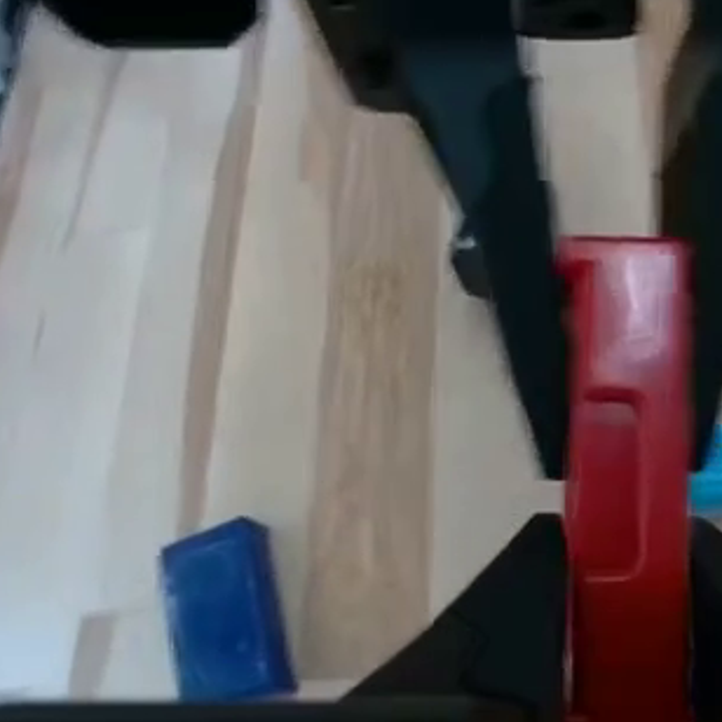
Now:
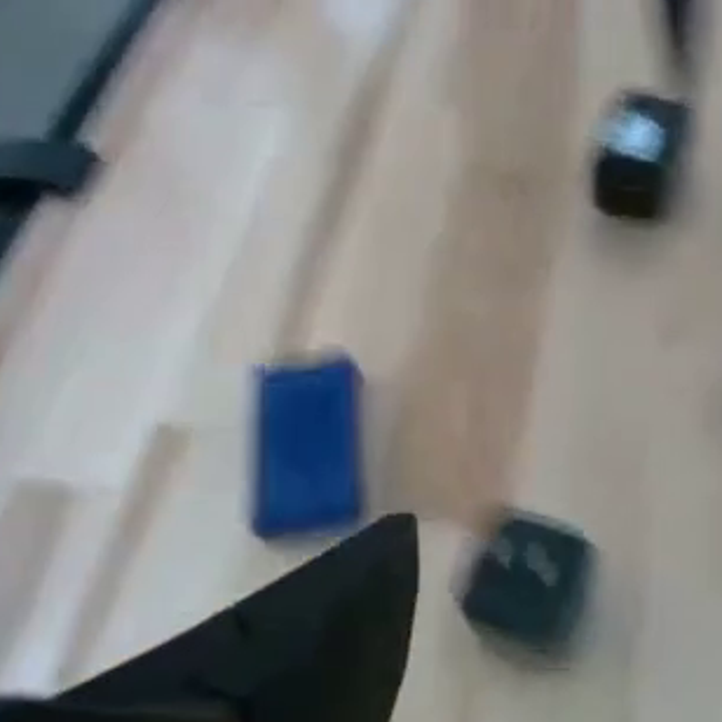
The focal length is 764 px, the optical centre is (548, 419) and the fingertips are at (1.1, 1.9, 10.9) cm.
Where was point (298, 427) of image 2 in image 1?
[214, 598]
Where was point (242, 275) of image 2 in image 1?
[133, 433]
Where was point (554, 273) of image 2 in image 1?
[437, 378]
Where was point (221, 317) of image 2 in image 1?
[119, 491]
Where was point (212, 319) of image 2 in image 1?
[113, 490]
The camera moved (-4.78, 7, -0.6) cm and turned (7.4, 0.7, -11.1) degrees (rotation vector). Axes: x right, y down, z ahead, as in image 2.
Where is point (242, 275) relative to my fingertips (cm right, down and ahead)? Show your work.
Match in image 1: (133, 433)
Lens distortion: small
Without the rotation = (133, 433) rotated by (-7.4, -0.7, 11.1) degrees = (115, 450)
Shift in y = 450 - 275 = 175 px
Pixels from centre = 450 - 419 = 31 px
Depth = (focal length * move down - pixels from centre * move ahead) / shift = (764 * 7 - 31 * (-0.6)) / 175 = (5348 - (-18.6)) / 175 = 5366.6 / 175 = 30.7 cm
Right of the camera = (x - centre x) * depth / focal length = (242 - 548) * 30.7 / 764 = -12.3 cm
Down from the camera = (y - centre y) * depth / focal length = (275 - 419) * 30.7 / 764 = -5.8 cm
Offset = (right, down, depth) - fingertips = (-12.3, -5.8, 30.7) - (1.1, 1.9, 10.9) = (-13.4, -7.7, 19.8) cm
Is that point where the fingertips would close? no
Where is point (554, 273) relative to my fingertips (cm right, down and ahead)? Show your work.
Match in image 1: (437, 378)
Lens distortion: small
Without the rotation = (437, 378) rotated by (-7.4, -0.7, 11.1) degrees = (428, 455)
Shift in y = 455 - 273 = 182 px
Pixels from centre = 455 - 419 = 36 px
Depth = (focal length * move down - pixels from centre * move ahead) / shift = (764 * 7 - 36 * (-0.6)) / 182 = (5348 - (-21.6)) / 182 = 5369.6 / 182 = 29.5 cm
Right of the camera = (x - centre x) * depth / focal length = (554 - 548) * 29.5 / 764 = 0.2 cm
Down from the camera = (y - centre y) * depth / focal length = (273 - 419) * 29.5 / 764 = -5.6 cm
Offset = (right, down, depth) - fingertips = (0.2, -5.6, 29.5) - (1.1, 1.9, 10.9) = (-0.9, -7.5, 18.6) cm
Is that point where the fingertips would close? no
